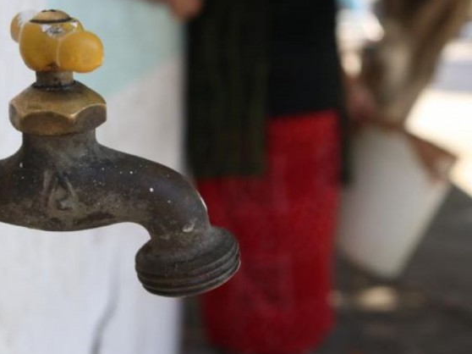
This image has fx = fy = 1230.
How distant is the metal faucet spout at (112, 199) from the yellow faucet handle at (56, 42)?
1.9 in
